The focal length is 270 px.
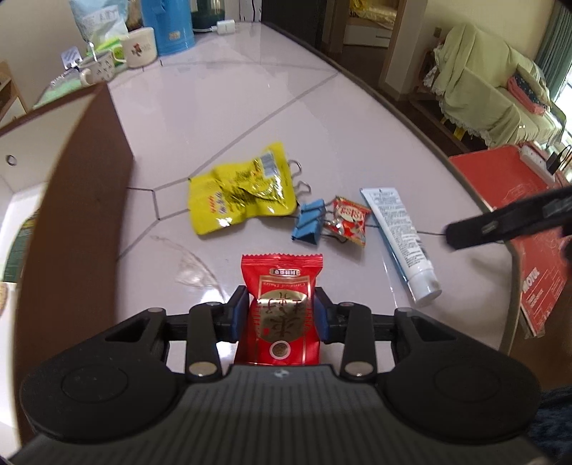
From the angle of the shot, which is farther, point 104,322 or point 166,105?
point 166,105

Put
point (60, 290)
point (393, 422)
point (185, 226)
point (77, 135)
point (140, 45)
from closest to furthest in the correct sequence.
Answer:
1. point (393, 422)
2. point (60, 290)
3. point (77, 135)
4. point (185, 226)
5. point (140, 45)

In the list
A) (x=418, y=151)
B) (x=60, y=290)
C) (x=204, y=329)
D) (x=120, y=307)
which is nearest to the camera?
(x=204, y=329)

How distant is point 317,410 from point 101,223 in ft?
0.75

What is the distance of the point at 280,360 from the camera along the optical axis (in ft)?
0.41

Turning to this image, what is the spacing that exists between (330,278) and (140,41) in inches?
23.78

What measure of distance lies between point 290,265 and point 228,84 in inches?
15.62

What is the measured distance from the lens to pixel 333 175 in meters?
0.30

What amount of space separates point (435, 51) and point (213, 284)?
212.7 cm

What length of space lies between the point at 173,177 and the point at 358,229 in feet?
0.69

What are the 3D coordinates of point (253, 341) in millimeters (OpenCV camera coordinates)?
(-14, 58, 127)

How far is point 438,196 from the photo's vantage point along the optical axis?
300 mm

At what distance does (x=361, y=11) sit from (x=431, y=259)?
3405mm

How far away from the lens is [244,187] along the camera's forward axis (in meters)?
0.25

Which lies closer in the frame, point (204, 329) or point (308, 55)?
point (204, 329)

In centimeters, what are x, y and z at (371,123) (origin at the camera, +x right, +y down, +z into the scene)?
(14.0, -16.2, 37.4)

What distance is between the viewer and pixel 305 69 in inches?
18.35

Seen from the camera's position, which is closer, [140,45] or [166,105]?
[166,105]

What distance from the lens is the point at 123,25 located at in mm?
461

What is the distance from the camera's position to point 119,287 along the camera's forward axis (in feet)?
0.69

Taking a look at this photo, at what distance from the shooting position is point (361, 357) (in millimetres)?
65

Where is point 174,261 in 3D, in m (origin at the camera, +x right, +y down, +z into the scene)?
(-0.097, 0.031, 0.229)

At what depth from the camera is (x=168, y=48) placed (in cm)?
49.4
